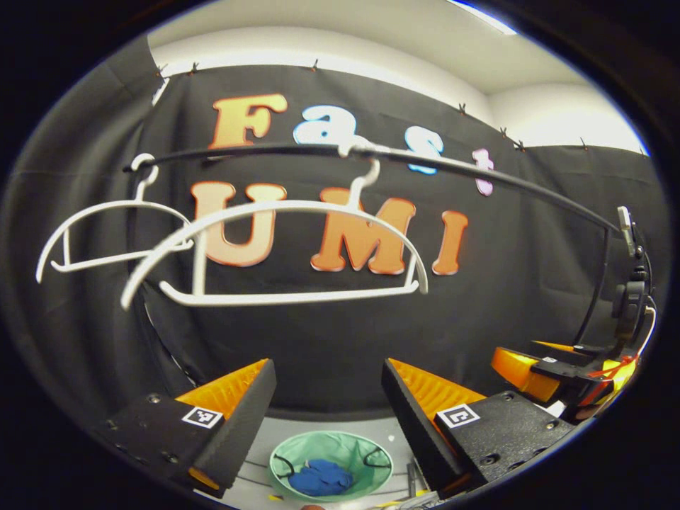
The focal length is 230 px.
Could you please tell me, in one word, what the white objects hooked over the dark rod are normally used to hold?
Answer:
Clothes
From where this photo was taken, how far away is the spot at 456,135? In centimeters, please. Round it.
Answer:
It's 60 centimeters away.
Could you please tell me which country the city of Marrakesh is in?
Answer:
Morocco
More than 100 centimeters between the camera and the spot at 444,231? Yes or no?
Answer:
No.
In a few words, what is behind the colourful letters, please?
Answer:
A black cloth backdrop
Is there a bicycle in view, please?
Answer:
No, there is no bicycle in view.
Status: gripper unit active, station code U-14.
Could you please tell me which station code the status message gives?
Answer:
The station code given is U-14.
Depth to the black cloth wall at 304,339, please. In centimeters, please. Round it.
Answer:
Maybe 74 centimeters.
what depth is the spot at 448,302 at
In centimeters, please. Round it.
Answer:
74 centimeters or so.
